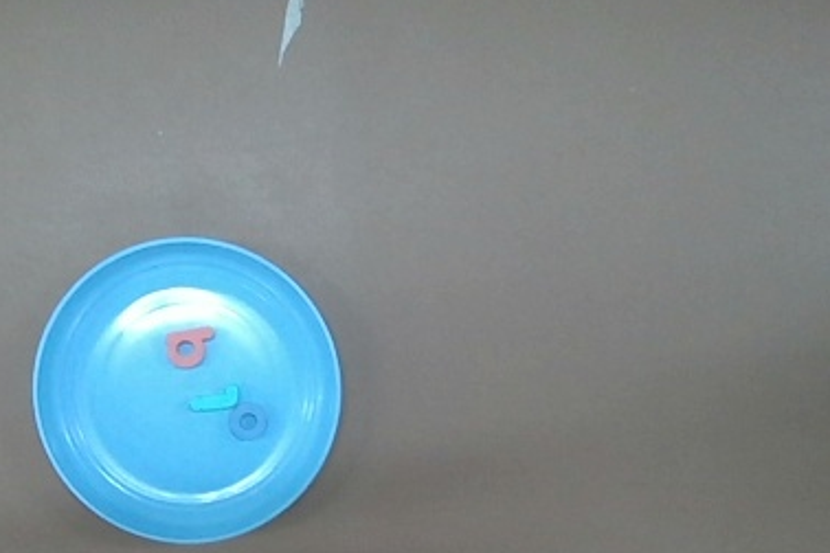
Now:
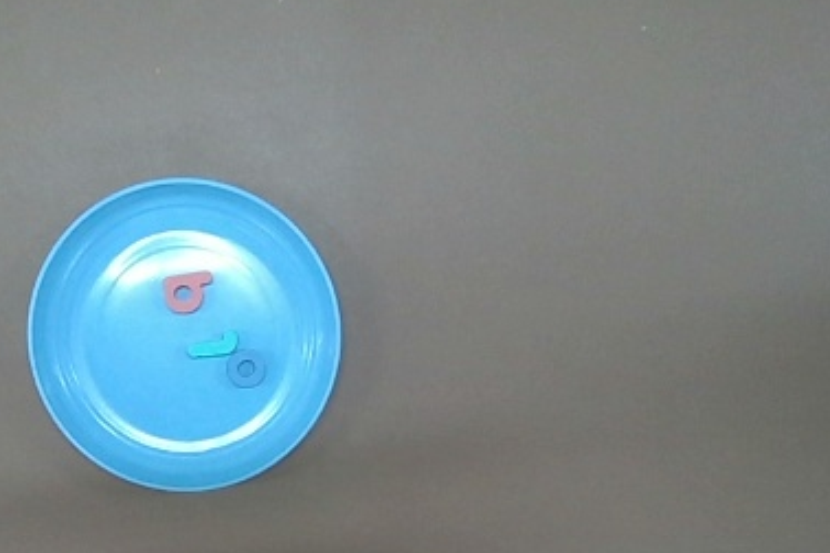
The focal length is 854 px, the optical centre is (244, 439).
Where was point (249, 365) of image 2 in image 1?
[250, 418]
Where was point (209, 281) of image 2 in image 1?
[211, 337]
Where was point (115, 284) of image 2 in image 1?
[118, 339]
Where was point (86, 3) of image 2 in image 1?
[91, 69]
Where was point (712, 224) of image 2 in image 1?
[704, 277]
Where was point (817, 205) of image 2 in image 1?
[808, 257]
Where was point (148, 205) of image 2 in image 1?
[151, 263]
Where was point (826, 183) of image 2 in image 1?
[816, 236]
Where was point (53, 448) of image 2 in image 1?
[58, 500]
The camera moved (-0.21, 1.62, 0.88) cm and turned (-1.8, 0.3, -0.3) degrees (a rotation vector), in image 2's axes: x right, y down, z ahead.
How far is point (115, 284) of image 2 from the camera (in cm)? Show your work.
In image 1: (118, 339)
Lens distortion: small
With the camera's turn undone = (118, 339) rotated by (1.8, -0.3, 0.3) degrees = (113, 311)
Parallax in y = 311 - 284 = 27 px
Pixels from centre = 311 - 439 = -128 px
Depth = (focal length * move down - pixels from centre * move ahead) / parallax = (854 * 1.62 - (-128) * 0.88) / 27 = (1383.48 - (-112.64)) / 27 = 1496.12 / 27 = 55.4 cm
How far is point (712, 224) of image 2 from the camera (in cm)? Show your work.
In image 1: (704, 277)
Lens distortion: small
With the camera's turn undone = (704, 277) rotated by (1.8, -0.3, 0.3) degrees = (702, 252)
Parallax in y = 252 - 224 = 28 px
Pixels from centre = 252 - 439 = -187 px
Depth = (focal length * move down - pixels from centre * move ahead) / parallax = (854 * 1.62 - (-187) * 0.88) / 28 = (1383.48 - (-164.56)) / 28 = 1548.04 / 28 = 55.3 cm
